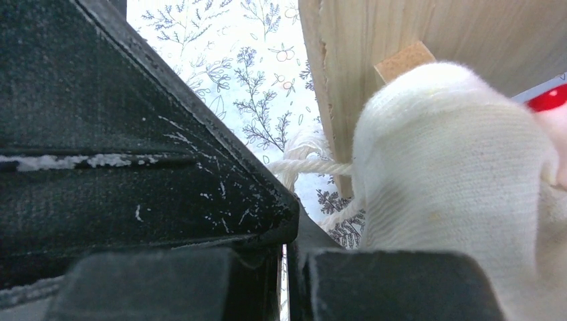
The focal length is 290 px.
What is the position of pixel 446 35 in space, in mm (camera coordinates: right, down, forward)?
(40, -32, 72)

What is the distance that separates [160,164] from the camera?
62 millimetres

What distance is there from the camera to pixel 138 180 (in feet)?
0.201

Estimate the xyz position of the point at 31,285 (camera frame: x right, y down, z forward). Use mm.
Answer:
(-45, 22, 51)

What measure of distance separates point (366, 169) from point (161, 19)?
30.2 cm

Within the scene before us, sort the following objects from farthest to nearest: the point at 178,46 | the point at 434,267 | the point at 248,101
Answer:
the point at 178,46 → the point at 248,101 → the point at 434,267

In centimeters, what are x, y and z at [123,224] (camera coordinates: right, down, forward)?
(-3.5, 1.3, 6.2)

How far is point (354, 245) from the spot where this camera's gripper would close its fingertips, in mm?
57

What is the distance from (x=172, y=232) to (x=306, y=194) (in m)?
0.129

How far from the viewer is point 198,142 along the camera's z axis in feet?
0.214

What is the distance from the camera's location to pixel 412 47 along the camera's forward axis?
0.231 ft

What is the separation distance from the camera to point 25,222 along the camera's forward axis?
0.051 metres

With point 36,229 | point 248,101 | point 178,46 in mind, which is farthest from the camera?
point 178,46

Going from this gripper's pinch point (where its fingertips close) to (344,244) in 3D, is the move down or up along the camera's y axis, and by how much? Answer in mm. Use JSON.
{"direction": "down", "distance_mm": 30}

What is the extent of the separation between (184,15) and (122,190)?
0.911 feet

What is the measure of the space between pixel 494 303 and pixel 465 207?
0.027 meters

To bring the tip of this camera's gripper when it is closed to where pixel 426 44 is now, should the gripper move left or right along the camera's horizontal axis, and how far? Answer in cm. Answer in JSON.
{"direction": "right", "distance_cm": 3.6}

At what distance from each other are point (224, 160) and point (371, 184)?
3.5 centimetres

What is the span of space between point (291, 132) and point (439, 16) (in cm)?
14.8

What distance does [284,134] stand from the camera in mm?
210

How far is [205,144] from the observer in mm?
66

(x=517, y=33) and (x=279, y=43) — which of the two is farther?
(x=279, y=43)

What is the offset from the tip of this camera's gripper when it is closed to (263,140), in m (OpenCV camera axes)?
(-0.016, -0.035, 0.063)

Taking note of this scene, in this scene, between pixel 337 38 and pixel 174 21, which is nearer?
pixel 337 38

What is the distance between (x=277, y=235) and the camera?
81 millimetres

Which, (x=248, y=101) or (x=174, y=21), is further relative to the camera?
(x=174, y=21)

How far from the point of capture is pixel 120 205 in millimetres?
61
